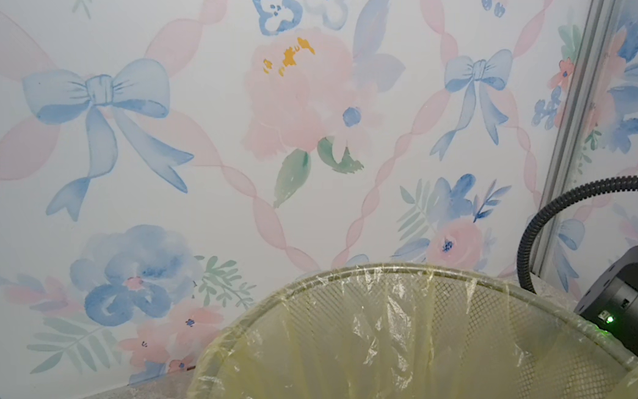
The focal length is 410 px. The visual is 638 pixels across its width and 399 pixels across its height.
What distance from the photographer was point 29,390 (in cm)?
55.3

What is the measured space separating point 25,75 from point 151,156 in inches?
5.39

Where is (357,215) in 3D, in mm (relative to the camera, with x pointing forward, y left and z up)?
(688, -67, -29)

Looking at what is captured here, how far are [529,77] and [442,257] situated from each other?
1.134ft

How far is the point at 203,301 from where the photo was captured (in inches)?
24.32

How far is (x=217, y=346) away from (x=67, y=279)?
389mm

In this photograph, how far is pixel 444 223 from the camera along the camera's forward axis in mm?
771

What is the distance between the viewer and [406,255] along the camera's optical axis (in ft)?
2.490

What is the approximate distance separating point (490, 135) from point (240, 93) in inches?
17.87

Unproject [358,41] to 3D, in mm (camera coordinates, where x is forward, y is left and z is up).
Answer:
(599, -59, 203)

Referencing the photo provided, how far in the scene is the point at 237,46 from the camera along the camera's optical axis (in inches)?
21.31

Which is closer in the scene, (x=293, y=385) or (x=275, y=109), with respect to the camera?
(x=293, y=385)

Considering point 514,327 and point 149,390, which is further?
point 149,390

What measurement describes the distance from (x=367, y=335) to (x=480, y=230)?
1.936 ft

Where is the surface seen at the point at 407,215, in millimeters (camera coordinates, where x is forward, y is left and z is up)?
(729, -162, -31)

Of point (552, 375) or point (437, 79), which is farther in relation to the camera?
point (437, 79)

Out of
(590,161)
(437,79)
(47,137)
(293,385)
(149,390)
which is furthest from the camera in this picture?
(590,161)

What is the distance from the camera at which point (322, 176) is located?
0.640m

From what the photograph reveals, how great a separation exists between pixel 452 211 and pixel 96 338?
61.3 centimetres

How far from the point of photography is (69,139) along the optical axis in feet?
1.626

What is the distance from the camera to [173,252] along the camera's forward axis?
580 mm

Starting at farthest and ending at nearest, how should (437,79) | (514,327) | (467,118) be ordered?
1. (467,118)
2. (437,79)
3. (514,327)

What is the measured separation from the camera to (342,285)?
30.4 centimetres
